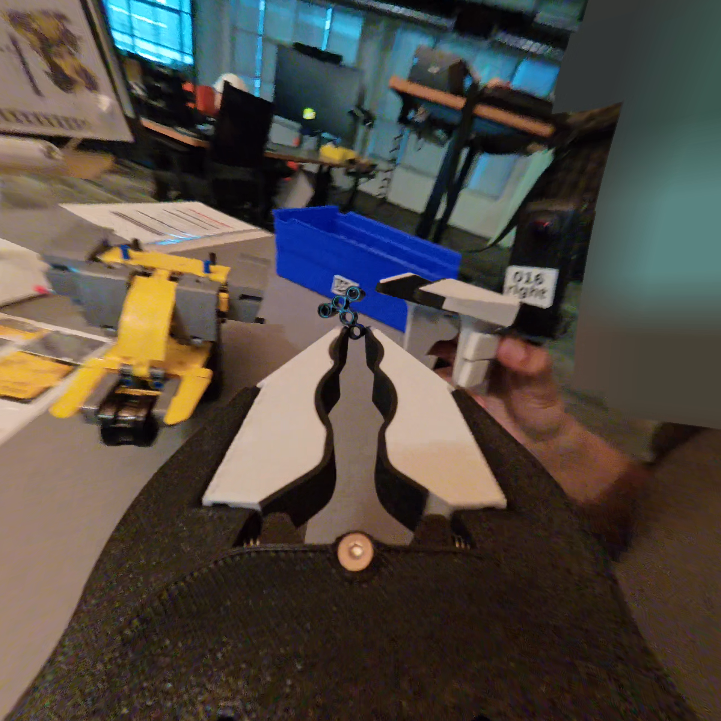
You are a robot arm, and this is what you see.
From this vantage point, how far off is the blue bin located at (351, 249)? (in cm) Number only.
44.2
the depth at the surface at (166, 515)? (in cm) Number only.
6.1
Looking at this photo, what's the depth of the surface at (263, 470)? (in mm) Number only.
70
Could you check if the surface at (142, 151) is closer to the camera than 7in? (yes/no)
No.
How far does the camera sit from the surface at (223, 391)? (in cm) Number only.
28.8
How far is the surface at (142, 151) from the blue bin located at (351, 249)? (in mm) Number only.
265
